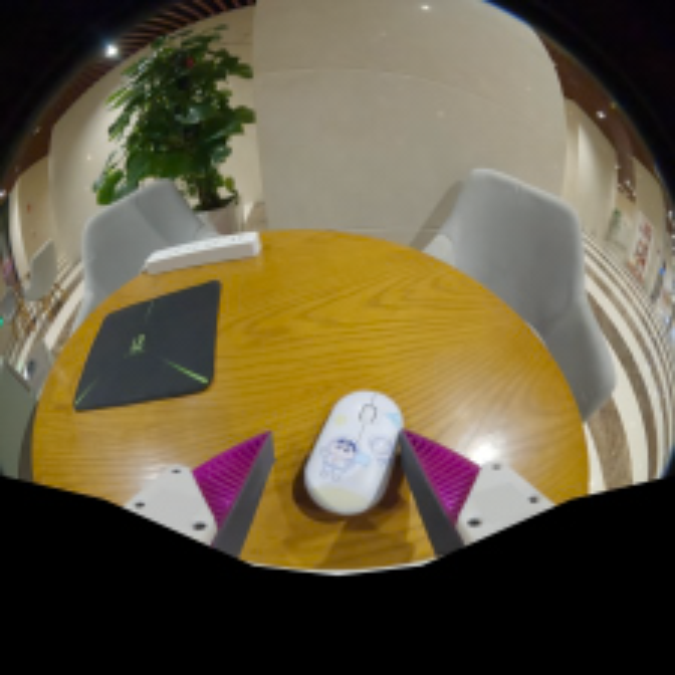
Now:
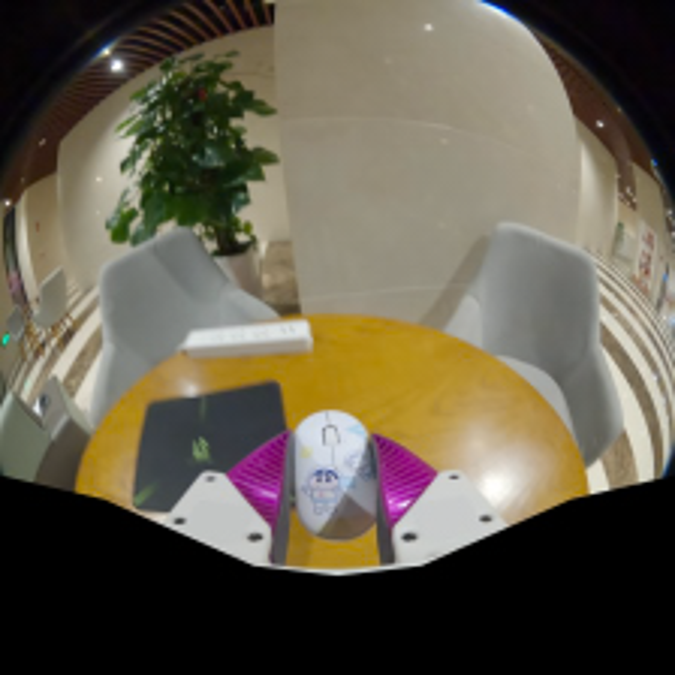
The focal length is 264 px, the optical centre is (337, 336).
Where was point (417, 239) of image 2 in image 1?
[388, 180]
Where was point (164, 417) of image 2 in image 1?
[115, 323]
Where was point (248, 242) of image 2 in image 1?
[230, 197]
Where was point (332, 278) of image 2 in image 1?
[302, 217]
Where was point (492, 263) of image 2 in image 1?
[466, 205]
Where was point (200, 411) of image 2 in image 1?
[146, 313]
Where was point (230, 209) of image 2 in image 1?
[209, 161]
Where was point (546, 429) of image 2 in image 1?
[516, 338]
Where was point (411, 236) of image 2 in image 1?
[382, 177]
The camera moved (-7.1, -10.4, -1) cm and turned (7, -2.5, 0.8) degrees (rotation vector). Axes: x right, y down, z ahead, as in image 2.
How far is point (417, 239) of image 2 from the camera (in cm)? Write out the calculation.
In image 1: (388, 180)
Lens distortion: too large to triangulate
Depth ≈ 84.7 cm
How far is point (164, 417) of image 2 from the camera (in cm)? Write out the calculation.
In image 1: (115, 323)
Lens distortion: too large to triangulate
Depth ≈ 33.5 cm
